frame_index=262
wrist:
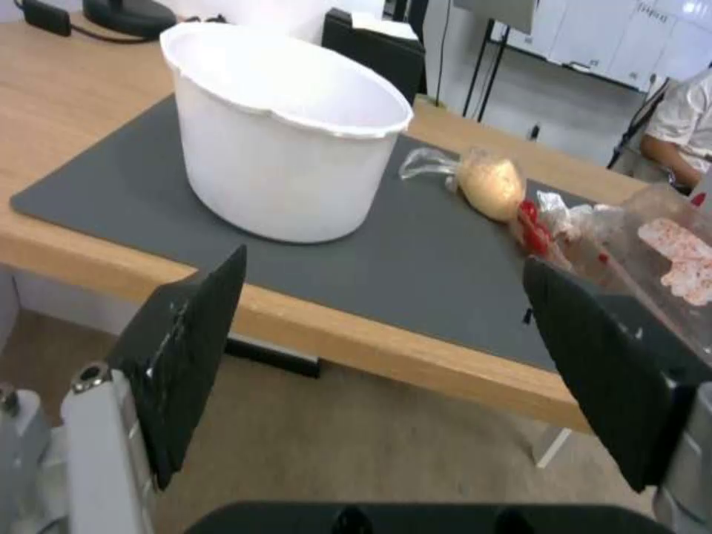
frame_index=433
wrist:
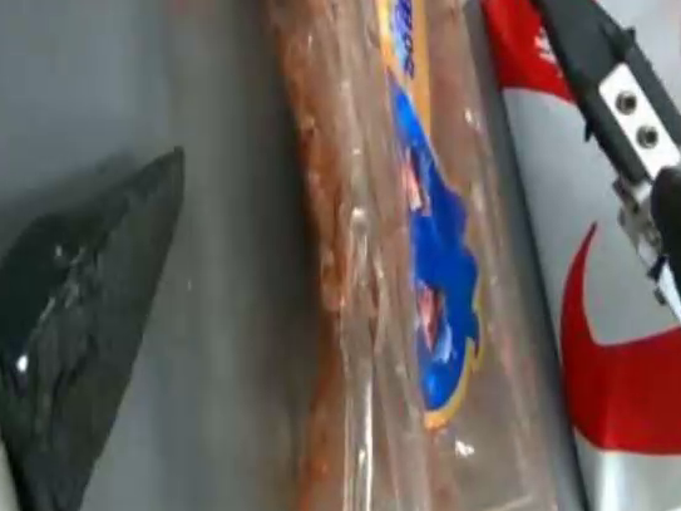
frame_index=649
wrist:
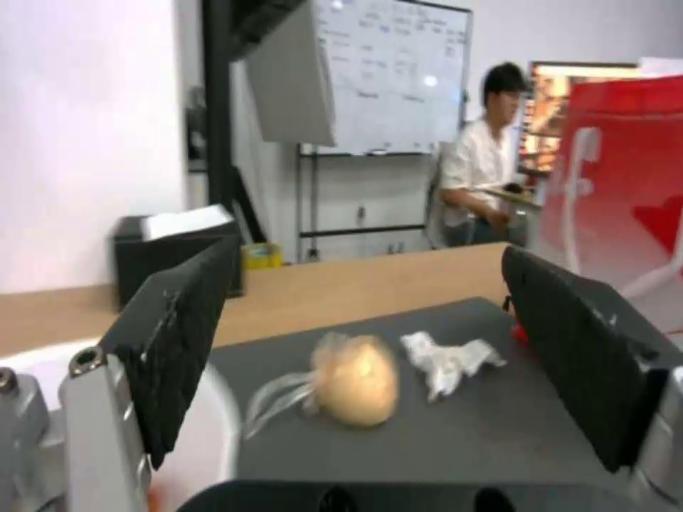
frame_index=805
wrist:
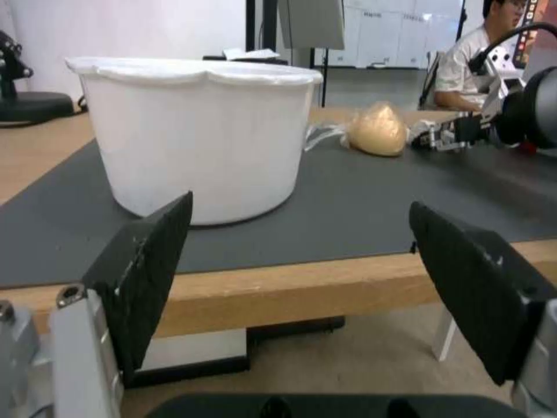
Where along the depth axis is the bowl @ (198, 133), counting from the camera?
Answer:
19.7 centimetres.
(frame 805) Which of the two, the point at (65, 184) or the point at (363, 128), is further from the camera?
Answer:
The point at (363, 128).
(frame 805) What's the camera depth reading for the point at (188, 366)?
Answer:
105.2 centimetres.
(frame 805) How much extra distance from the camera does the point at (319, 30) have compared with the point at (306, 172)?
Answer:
139.0 centimetres.
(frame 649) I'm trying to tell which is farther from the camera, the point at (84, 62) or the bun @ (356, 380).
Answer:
The point at (84, 62).
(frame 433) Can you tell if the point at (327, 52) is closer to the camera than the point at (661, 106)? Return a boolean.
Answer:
True
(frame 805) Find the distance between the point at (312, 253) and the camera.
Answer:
22.1 centimetres.
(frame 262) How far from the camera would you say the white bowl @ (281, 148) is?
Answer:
26.5 centimetres.
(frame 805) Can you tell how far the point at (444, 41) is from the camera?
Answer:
298.6 centimetres.
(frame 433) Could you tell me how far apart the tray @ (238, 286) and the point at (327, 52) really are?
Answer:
4.5 centimetres.
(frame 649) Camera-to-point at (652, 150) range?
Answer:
32.4 centimetres.
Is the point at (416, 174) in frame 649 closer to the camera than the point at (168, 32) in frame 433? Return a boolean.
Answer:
False
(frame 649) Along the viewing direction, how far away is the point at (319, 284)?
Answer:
69.4 centimetres.
